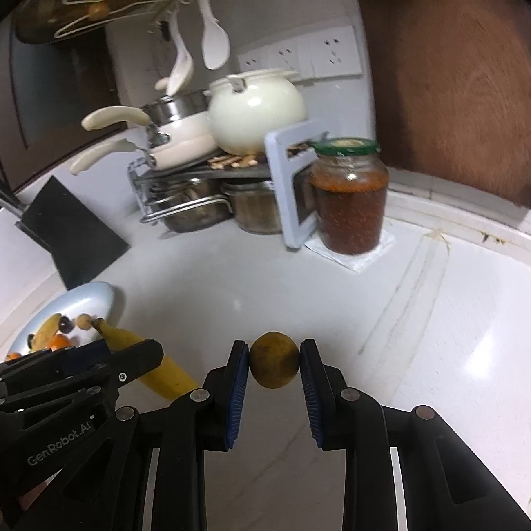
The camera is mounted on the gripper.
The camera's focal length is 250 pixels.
Operator: To centre the banana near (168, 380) by extending the frame, which side should I extend, left or right?
A) left B) right
Robot: A
Operator: Moving rightward in the image from the banana, is the gripper heading away from or toward the small round tan fruit near (273, 353)?
A) away from B) toward
Robot: B
